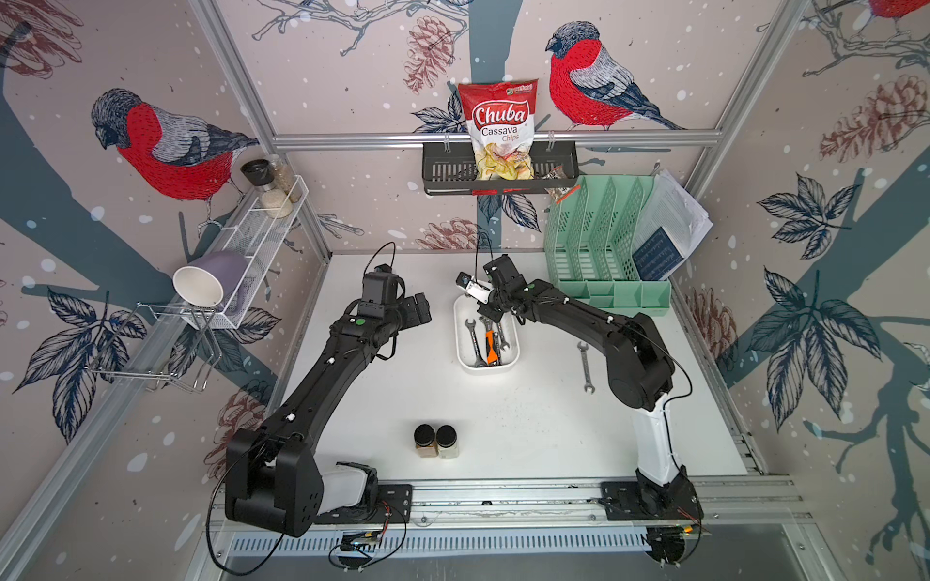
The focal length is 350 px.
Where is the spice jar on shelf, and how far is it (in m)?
(276, 204), 0.845 m
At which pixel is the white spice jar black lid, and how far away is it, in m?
(447, 446), 0.738 m
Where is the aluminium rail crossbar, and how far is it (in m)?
(655, 139), 0.954 m
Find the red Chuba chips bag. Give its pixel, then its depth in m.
(503, 142), 0.858 m
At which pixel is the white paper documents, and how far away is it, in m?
(670, 205), 1.003 m
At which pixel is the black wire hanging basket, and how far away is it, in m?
(448, 168), 0.964 m
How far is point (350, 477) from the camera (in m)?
0.60
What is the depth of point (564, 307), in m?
0.65
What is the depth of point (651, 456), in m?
0.62
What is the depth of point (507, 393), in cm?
90.8
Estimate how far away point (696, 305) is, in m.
1.10
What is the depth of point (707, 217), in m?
0.90
